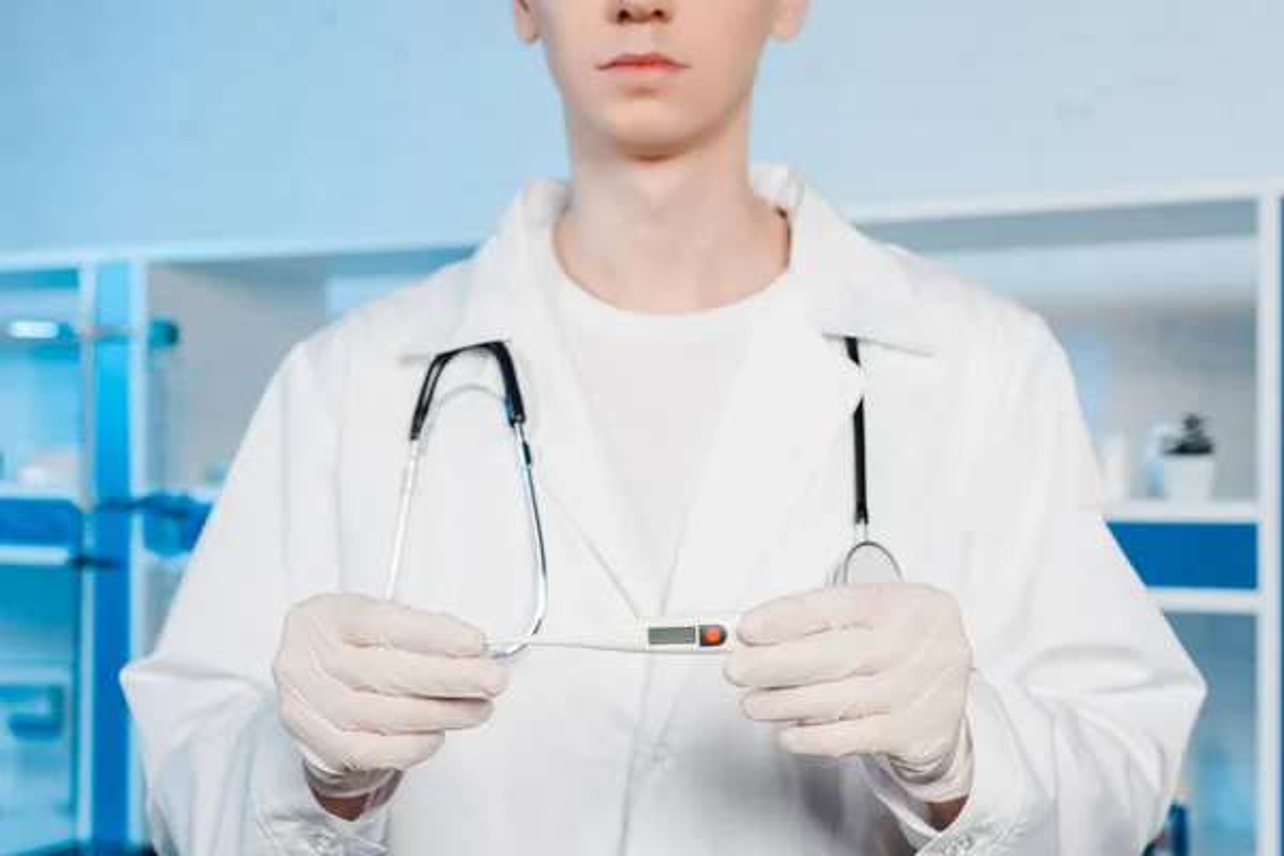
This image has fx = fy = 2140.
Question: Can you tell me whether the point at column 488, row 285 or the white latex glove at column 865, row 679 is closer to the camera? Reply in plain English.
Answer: That would be the white latex glove at column 865, row 679.

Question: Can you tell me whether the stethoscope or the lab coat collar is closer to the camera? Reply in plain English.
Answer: That would be the stethoscope.

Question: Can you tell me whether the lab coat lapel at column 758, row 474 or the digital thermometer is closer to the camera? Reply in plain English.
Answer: That would be the digital thermometer.

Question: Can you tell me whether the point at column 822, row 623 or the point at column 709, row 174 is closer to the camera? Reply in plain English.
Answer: That would be the point at column 822, row 623.

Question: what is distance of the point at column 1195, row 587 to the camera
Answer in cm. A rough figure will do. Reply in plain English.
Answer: Somewhere near 171 cm.

